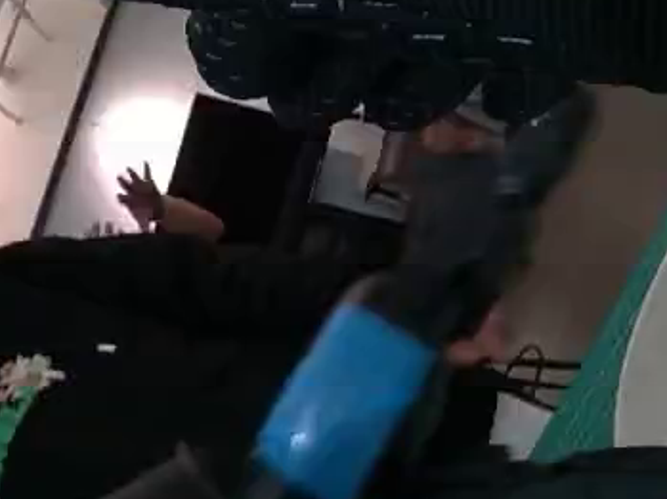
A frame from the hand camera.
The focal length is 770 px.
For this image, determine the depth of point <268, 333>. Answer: 72.8 centimeters
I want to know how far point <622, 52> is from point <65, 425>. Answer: 60.1 centimeters
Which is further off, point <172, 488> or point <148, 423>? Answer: Point <148, 423>
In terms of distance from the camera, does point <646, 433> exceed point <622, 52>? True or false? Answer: True
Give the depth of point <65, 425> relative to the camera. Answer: 60.4 centimeters
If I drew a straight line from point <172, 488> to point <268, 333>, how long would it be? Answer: 54.8 centimeters
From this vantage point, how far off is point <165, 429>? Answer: 61.7 centimeters
